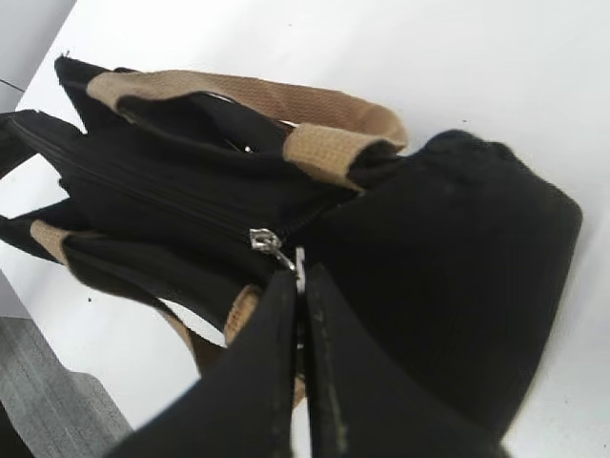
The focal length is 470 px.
(1) Estimate the distance that separates the spot at (x=558, y=74) and the spot at (x=143, y=308). [millimetres] A rough figure will do. Reply in plain English.
Solution: ~388 millimeters
(2) So how far is the spot at (x=274, y=295) from the spot at (x=584, y=262) in millimetres? A rough figure will do. Reply in plain English.
Solution: Just about 229 millimeters.
(3) Q: distance between the spot at (x=315, y=47) and the spot at (x=558, y=355) in millimetres? A rough figure will do. Reply in plain English.
Solution: Somewhere around 295 millimeters.
(4) How far into the scene is the spot at (x=558, y=355), counting from the camera in millimetres? A rough figure will do. Reply in plain English.
Solution: Its depth is about 260 millimeters.
(5) Depth estimate for the spot at (x=274, y=295), please. [millimetres] A rough figure will do. Reply in plain English.
Solution: Close to 102 millimeters.
